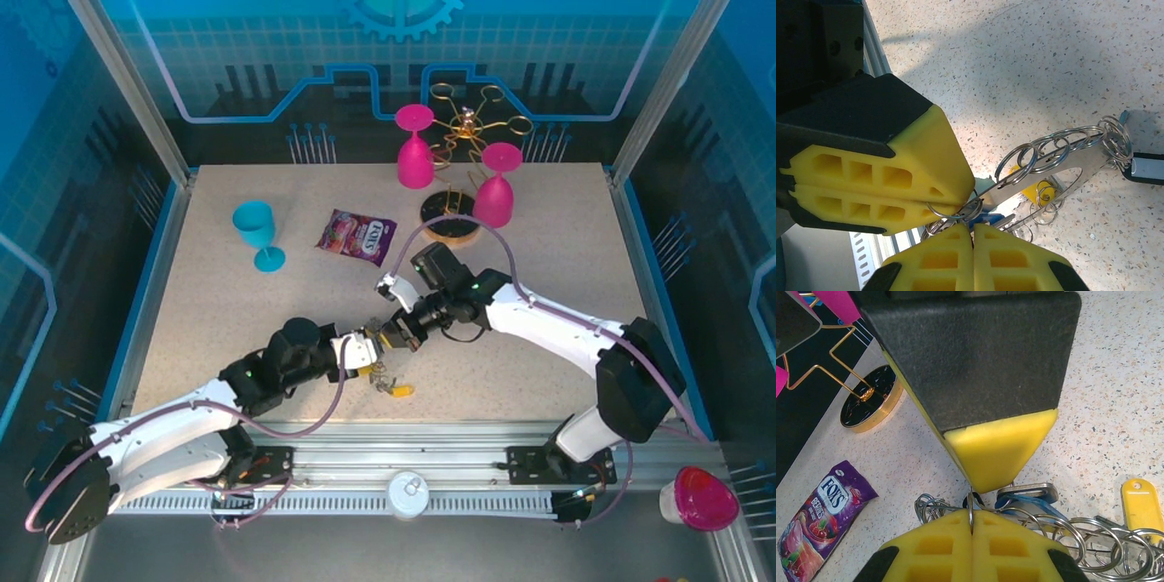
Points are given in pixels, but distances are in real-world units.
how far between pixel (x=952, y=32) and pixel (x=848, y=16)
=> 23.8 cm or so.
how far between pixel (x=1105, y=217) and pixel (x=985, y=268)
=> 16.7 cm or so.
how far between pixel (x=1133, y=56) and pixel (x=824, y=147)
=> 23.5 cm or so.
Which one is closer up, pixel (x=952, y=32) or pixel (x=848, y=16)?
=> Pixel (x=848, y=16), by the look of it.
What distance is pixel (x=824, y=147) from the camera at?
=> Looks like 7.4 cm.
